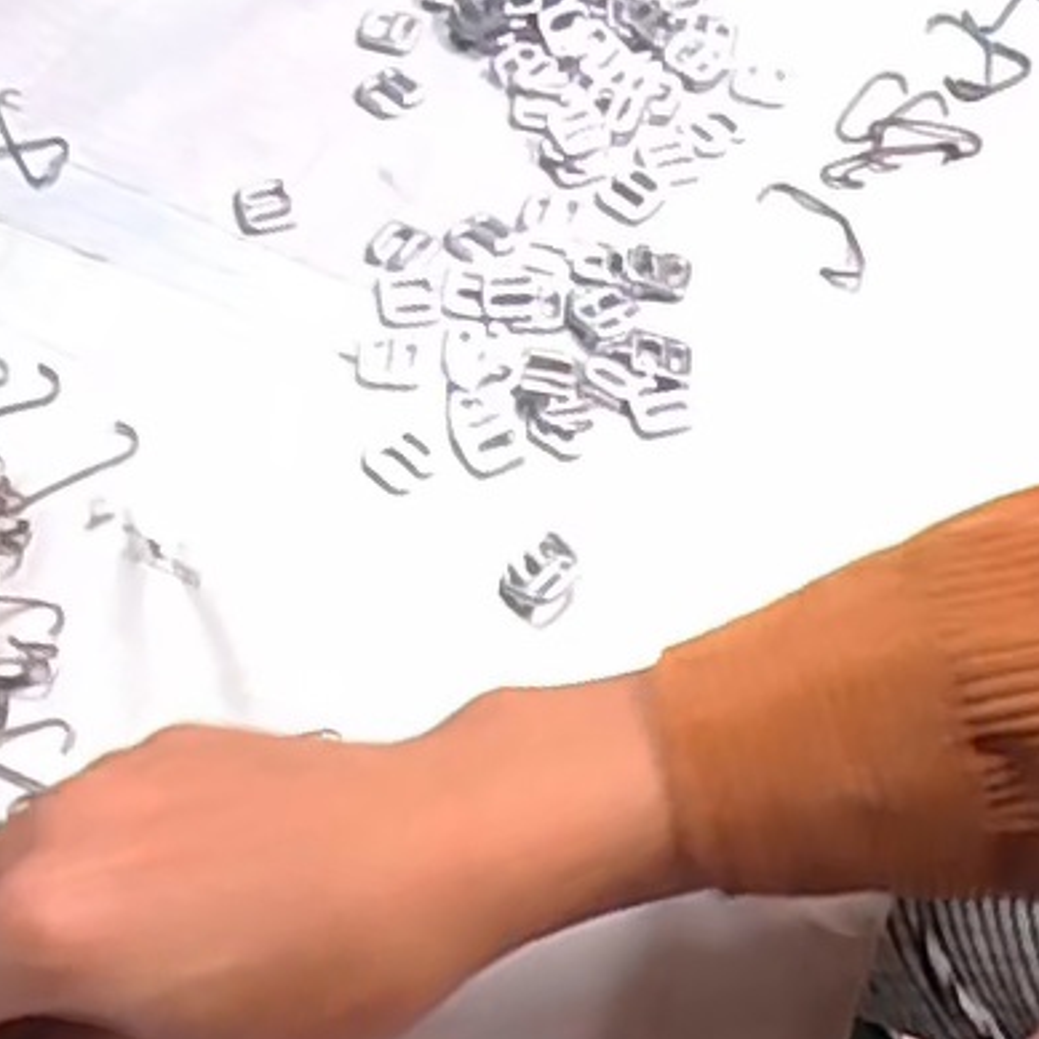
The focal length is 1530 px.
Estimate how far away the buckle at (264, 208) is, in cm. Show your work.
Opposite edges: (233, 214), (293, 203)
True size ≈ 1.8 cm
Apparent size = √((293 − 233)² + (214 − 203)²) = 61 px
Depth = focal length × true size ÷ apparent size = 1530 × 1.8 ÷ 61 = 45.1 cm
